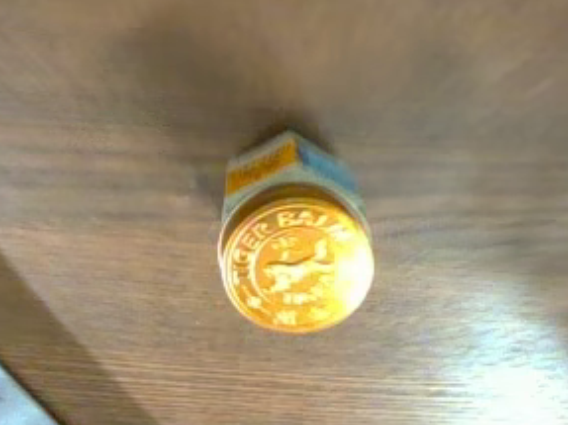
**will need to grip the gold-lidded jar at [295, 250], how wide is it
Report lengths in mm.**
41

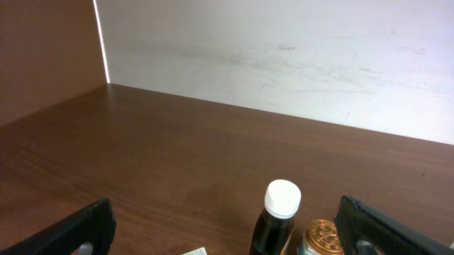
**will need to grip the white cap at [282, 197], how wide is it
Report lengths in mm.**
29

